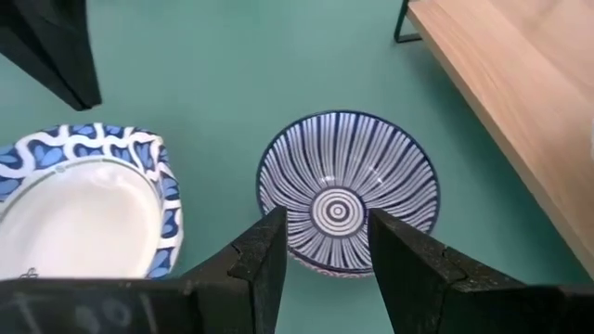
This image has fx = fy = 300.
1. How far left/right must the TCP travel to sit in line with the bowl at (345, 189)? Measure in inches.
Right: 1.0in
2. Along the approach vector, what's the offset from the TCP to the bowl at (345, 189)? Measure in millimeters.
Roughly 134mm
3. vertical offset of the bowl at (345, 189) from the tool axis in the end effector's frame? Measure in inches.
Down: 1.9in
